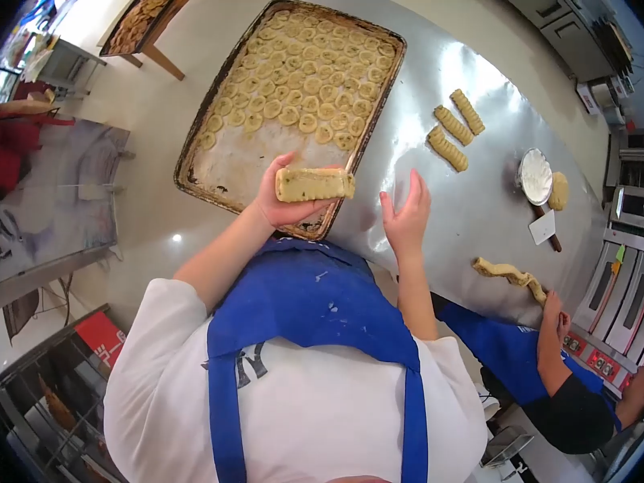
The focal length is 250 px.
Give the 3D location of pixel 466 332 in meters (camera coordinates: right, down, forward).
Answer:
(0.479, 0.303, 0.676)

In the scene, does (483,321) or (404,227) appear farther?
(483,321)

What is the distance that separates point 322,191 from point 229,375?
0.305 metres

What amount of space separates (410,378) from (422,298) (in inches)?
9.02

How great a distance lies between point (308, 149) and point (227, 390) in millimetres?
512

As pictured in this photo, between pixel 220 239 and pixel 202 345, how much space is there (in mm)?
191

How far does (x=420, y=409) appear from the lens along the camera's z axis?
181 millimetres

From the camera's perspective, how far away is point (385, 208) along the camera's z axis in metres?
0.430

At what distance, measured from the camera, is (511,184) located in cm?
62.6

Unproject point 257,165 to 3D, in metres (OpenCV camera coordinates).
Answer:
(-0.153, -0.180, 0.550)

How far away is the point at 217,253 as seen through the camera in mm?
345

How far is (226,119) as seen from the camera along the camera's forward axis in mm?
521

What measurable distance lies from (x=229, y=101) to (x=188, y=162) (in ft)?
0.598

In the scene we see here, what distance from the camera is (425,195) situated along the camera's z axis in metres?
0.423

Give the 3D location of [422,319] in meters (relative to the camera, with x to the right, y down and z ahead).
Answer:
(0.183, 0.143, 0.410)

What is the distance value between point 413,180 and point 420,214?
65 mm

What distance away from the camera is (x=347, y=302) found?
0.275 m

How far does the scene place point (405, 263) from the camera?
0.418 m

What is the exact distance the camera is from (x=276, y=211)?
1.298 feet
